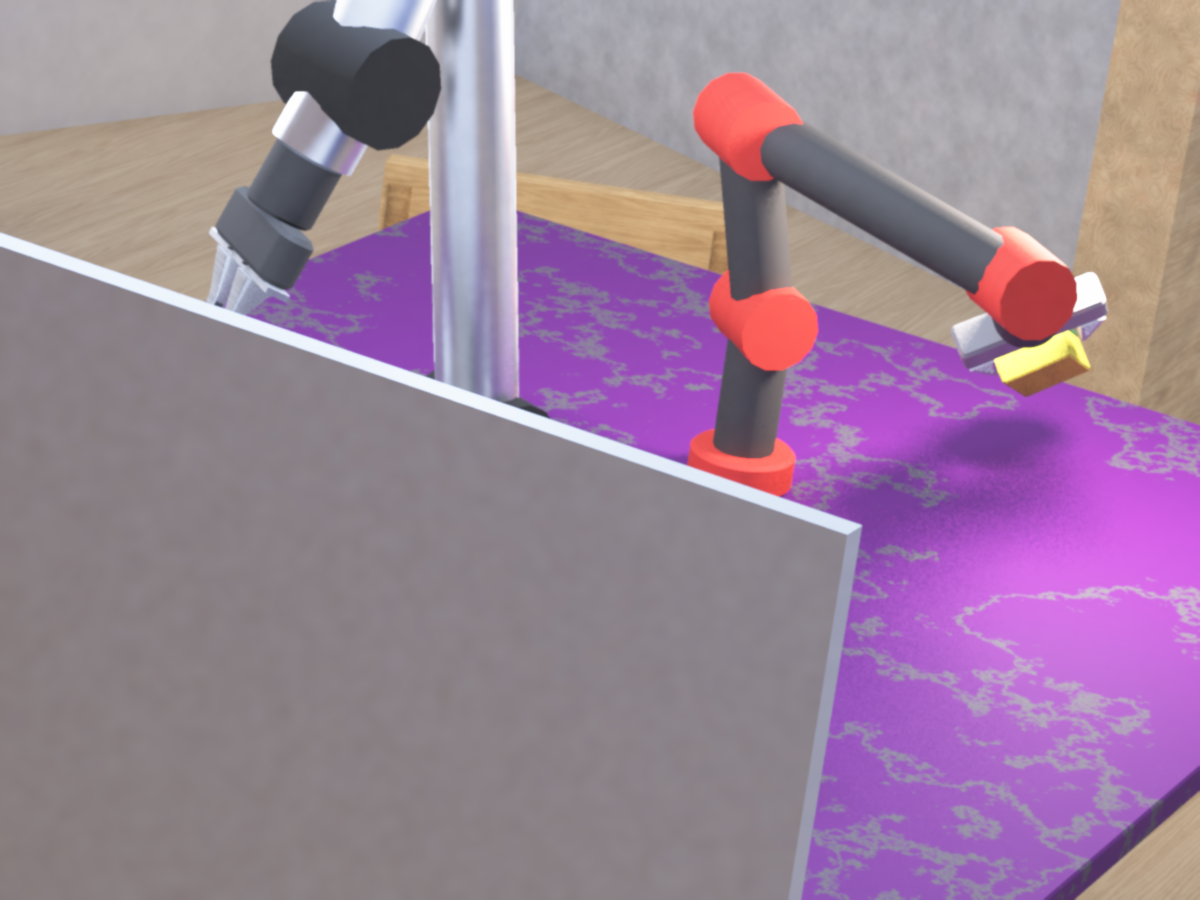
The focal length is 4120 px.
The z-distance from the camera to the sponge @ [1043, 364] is 3.82 m.
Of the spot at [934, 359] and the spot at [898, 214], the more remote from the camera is the spot at [934, 359].
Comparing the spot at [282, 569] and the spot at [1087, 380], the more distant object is the spot at [1087, 380].
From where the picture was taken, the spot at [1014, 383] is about 3.84 m away.
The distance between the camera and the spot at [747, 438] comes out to 3.74 m.
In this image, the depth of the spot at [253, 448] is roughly 2.73 m.
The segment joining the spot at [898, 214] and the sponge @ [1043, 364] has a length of 0.32 m.
